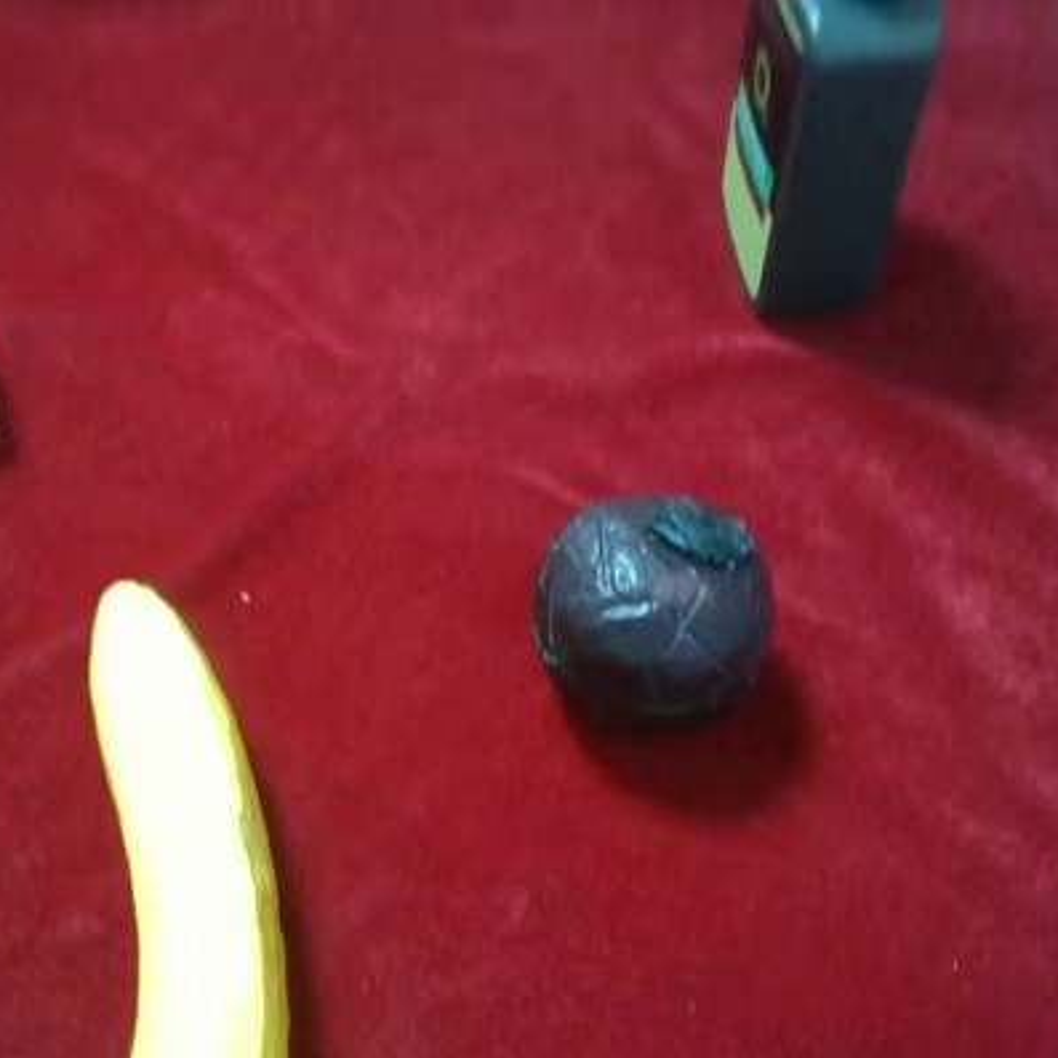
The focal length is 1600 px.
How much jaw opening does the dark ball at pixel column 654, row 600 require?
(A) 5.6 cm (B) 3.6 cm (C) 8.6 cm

A

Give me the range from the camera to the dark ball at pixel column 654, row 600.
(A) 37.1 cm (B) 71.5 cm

A

